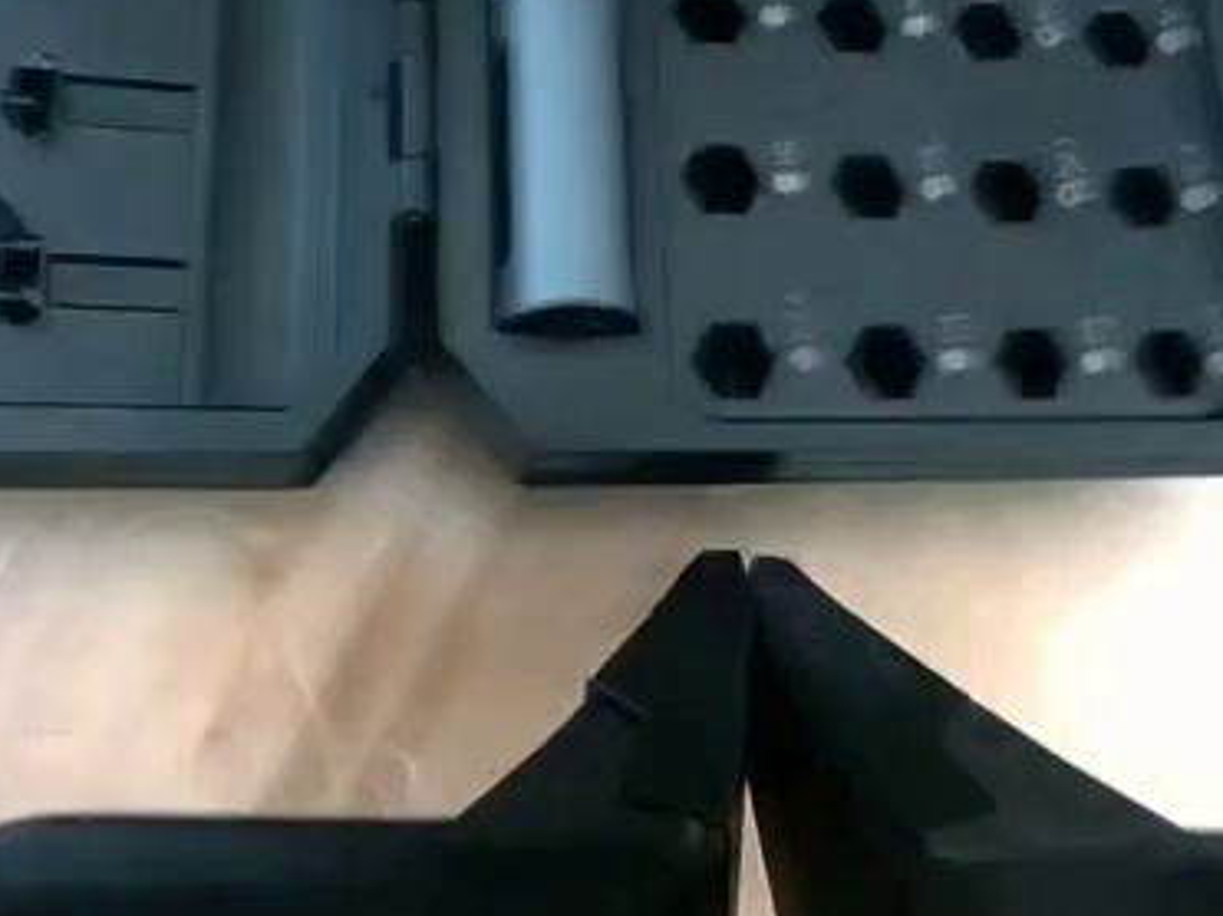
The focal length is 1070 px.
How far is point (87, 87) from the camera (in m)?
0.098
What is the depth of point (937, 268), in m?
0.104
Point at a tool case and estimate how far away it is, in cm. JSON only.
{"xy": [370, 123], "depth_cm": 9.9}
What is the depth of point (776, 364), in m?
0.100
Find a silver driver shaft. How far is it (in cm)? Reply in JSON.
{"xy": [545, 93], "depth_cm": 9.7}
